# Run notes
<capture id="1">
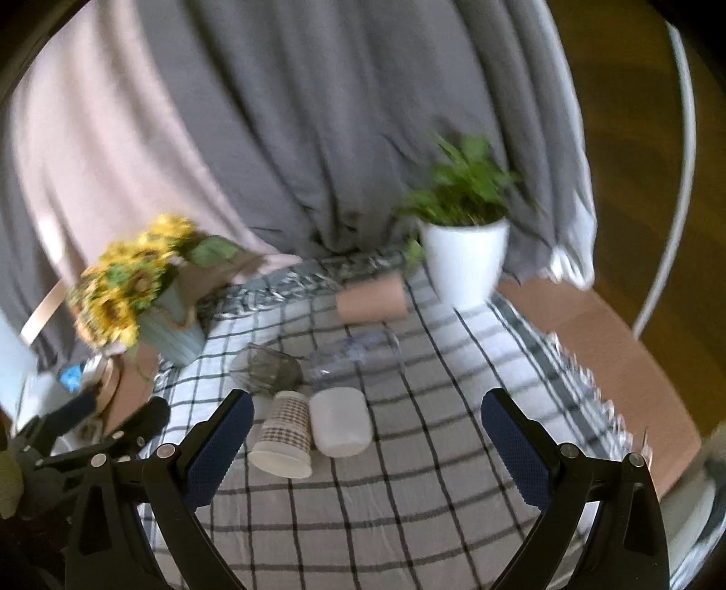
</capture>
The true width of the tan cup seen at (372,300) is 66 mm.
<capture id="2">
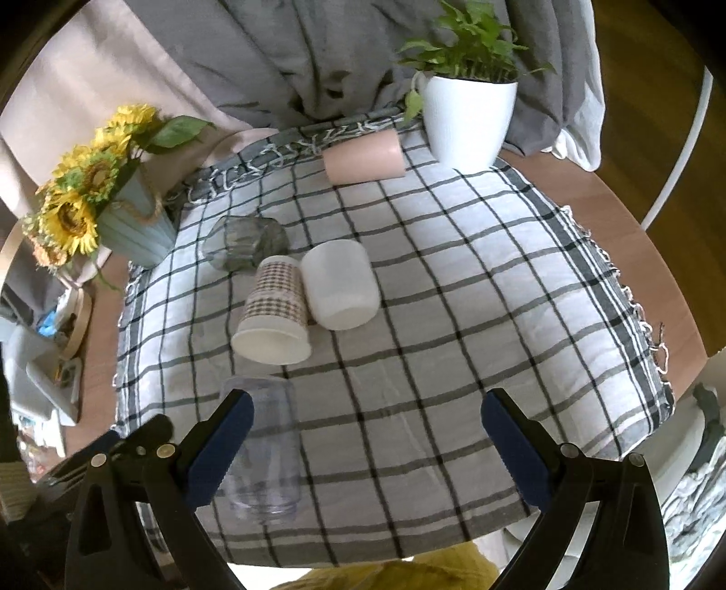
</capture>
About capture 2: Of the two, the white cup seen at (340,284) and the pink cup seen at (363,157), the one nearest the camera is the white cup.
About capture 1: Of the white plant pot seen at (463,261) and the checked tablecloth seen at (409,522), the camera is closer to the checked tablecloth.
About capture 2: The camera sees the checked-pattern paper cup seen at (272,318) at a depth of 221 mm.
